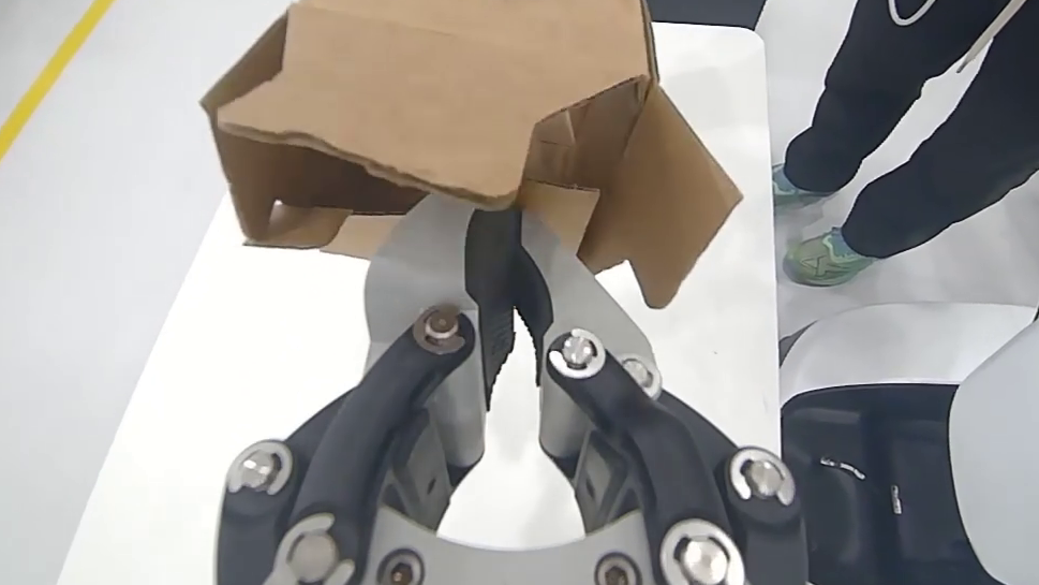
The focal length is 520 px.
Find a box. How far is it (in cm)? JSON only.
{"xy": [404, 83], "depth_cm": 10.4}
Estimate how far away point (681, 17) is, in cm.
129.0
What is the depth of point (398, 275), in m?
0.101
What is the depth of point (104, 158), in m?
1.493
